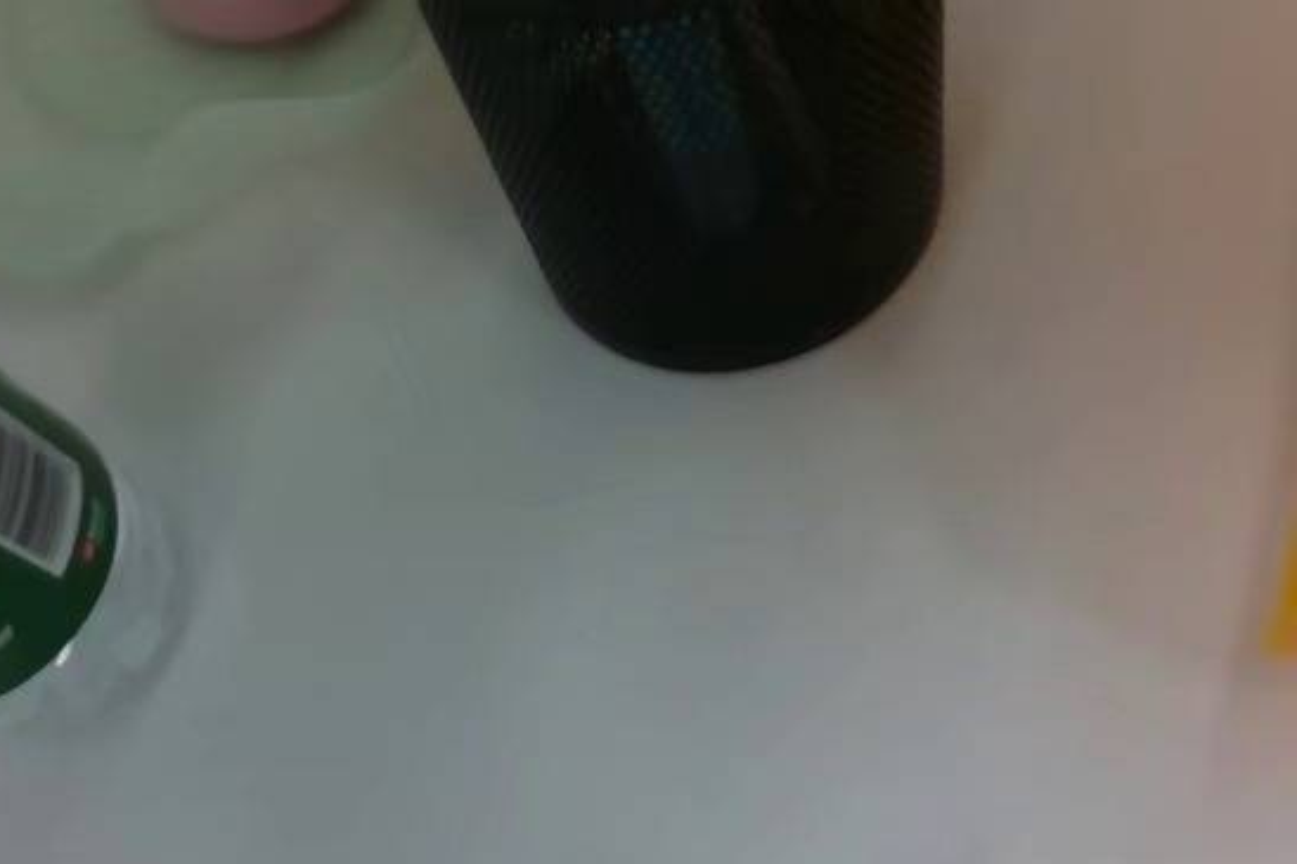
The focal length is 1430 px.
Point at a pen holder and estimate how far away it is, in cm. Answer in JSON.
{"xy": [720, 166], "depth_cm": 22.0}
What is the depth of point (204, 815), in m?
0.268
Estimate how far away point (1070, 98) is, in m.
0.274
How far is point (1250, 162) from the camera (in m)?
0.260
